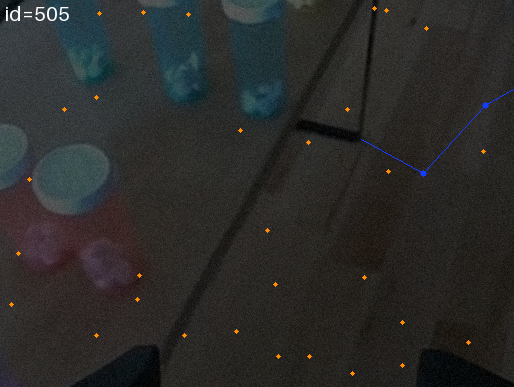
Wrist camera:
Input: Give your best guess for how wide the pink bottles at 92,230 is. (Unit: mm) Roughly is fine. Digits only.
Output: 25
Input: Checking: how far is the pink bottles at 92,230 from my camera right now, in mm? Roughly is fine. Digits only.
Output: 214
